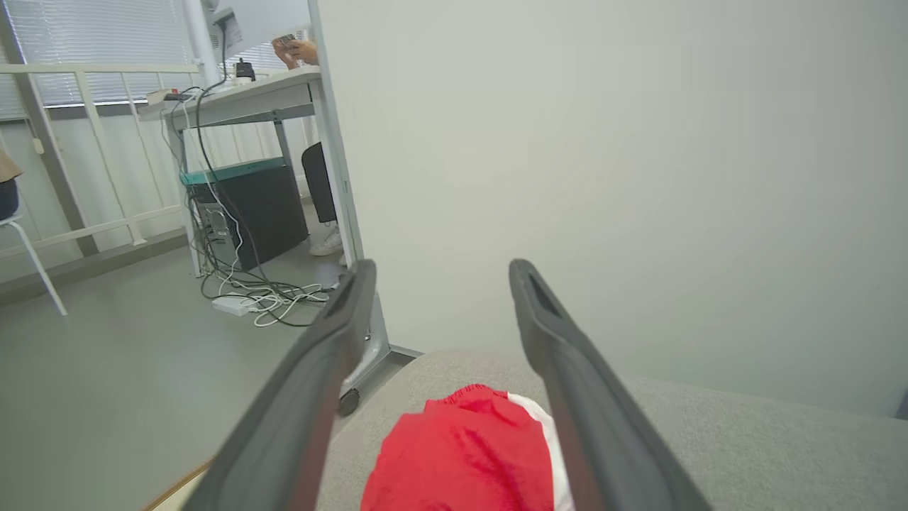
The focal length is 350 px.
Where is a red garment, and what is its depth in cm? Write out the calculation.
Pixel: (462, 462)
Edges: (381, 447), (547, 447)
Size in the image = 547 - 381 = 166 px
Real size ~ 10.2 cm
Depth = focal length * real size / size in the image = 350 * 10.2 / 166 = 21.5 cm
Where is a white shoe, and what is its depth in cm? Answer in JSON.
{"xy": [329, 247], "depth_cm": 180.0}
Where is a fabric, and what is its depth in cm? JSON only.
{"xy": [774, 455], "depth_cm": 23.9}
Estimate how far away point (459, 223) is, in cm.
68.4
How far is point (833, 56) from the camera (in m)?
0.371
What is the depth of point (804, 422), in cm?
26.5
